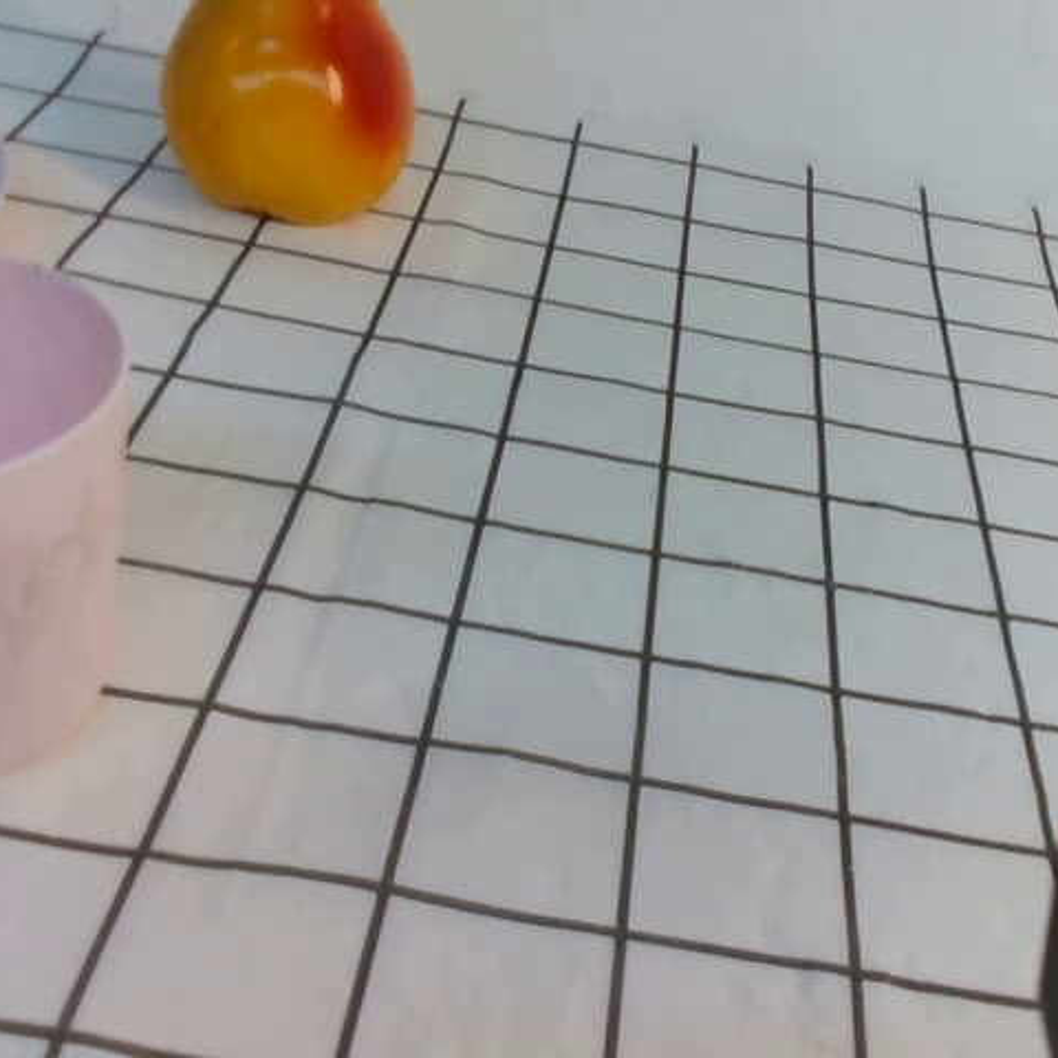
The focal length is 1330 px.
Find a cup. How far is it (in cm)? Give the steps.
Pixel: (20, 347)
Edge pixels: (23, 263), (23, 763)
Apparent size = 763 − 263 = 500 px
Actual size ≈ 10.2 cm
Distance from the camera = focal length × actual size / apparent size = 1330 × 10.2 / 500 = 27.1 cm
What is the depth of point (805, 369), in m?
0.444
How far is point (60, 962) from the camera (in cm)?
24.8
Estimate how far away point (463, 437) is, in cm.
38.3
